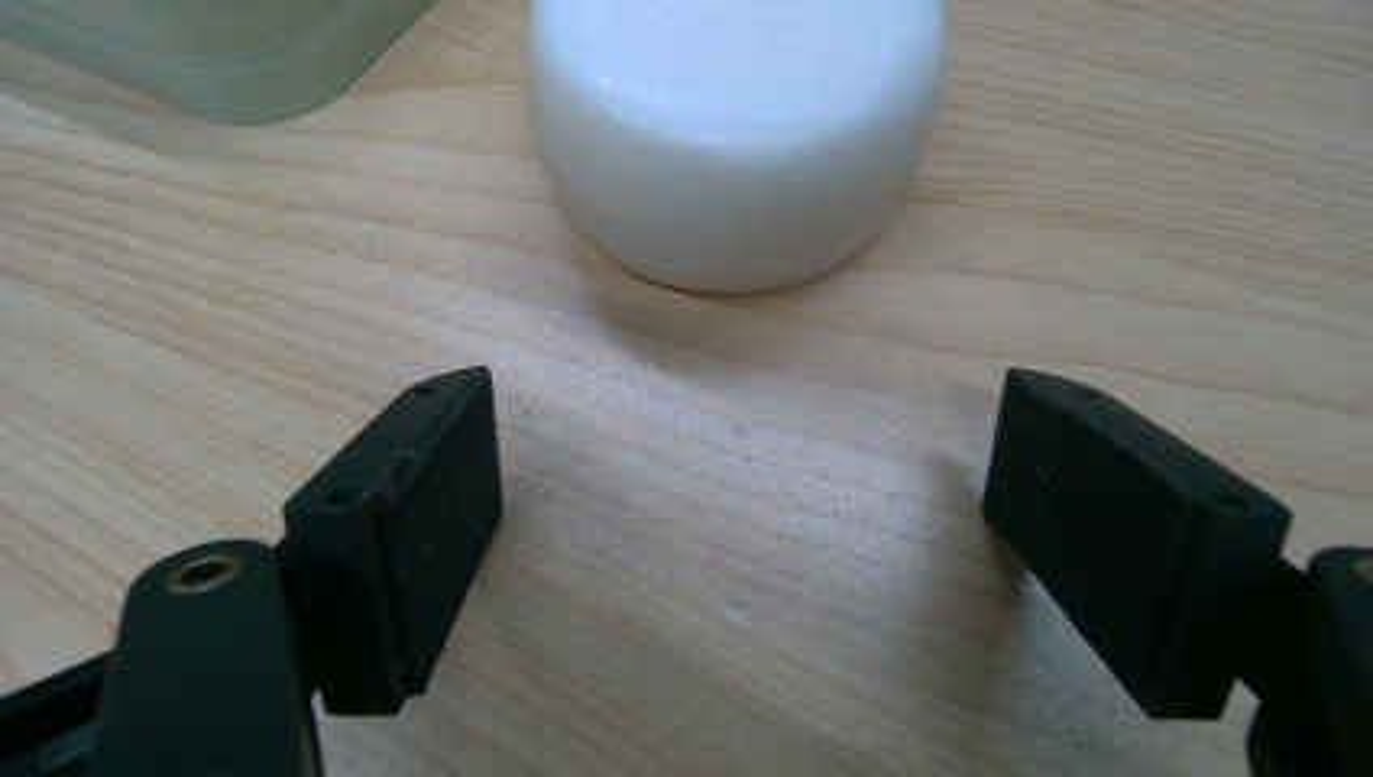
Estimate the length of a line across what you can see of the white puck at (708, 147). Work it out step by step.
Actual size ~ 5.8 cm
Opposite edges: (539, 147), (924, 147)
Size in the image = 924 - 539 = 385 px
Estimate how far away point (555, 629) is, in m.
0.097
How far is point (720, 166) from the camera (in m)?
0.096
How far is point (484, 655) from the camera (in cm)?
9.6
